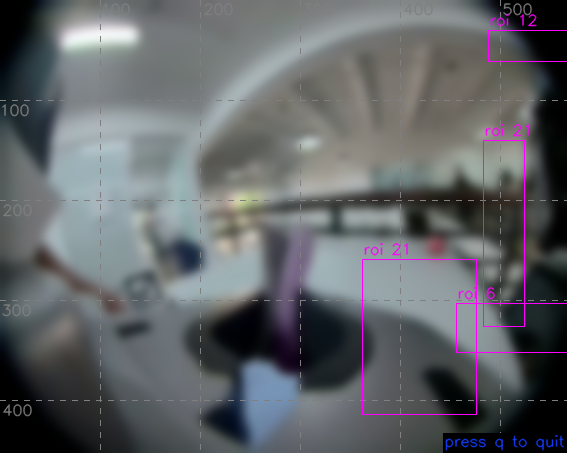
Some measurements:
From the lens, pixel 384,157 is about 4.46m away.
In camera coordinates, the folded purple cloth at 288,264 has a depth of 0.10m.
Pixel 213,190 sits 5.08m from the camera.
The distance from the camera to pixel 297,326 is 0.09m.
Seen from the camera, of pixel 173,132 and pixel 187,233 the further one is pixel 187,233.
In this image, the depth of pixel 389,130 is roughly 3.97m.
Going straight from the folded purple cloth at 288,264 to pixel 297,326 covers 0.05m.
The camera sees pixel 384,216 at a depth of 4.69m.
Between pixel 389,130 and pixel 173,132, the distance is 7.00m.
